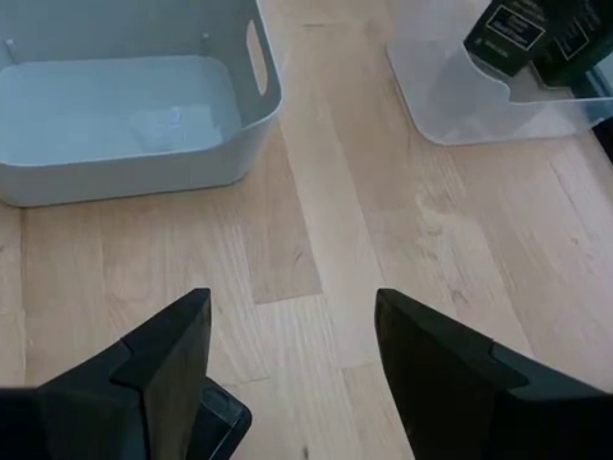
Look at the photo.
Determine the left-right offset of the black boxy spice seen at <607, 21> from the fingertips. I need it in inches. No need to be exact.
For the black boxy spice seen at <607, 21>: 11 inches right.

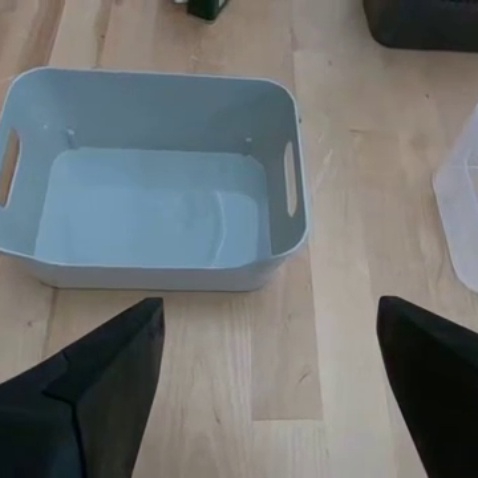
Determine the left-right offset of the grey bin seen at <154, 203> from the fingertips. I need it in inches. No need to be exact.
For the grey bin seen at <154, 203>: 3 inches left.

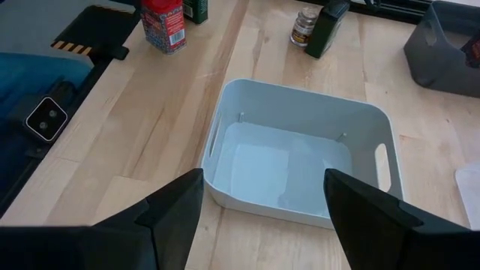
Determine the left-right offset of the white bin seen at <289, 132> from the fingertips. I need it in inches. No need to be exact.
For the white bin seen at <289, 132>: 2 inches right.

